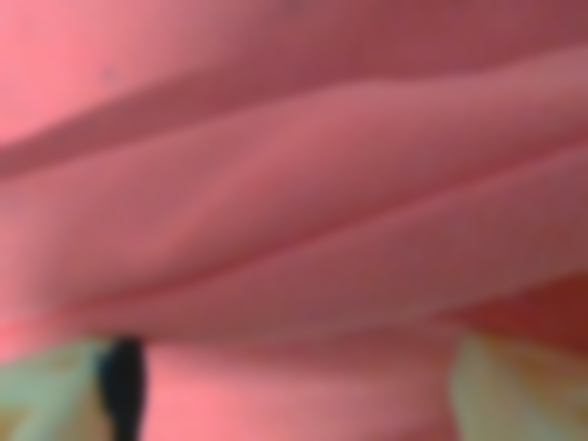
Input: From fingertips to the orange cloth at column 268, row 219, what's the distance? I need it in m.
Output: 0.023
